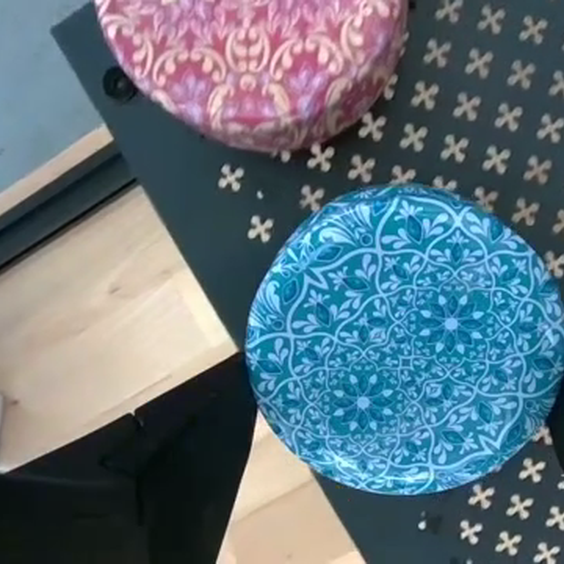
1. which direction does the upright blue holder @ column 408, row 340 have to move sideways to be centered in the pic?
left
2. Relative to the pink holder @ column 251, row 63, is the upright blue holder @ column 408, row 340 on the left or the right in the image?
right
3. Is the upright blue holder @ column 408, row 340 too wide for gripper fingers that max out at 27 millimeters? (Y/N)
Y
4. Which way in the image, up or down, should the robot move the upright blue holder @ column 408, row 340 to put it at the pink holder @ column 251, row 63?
up
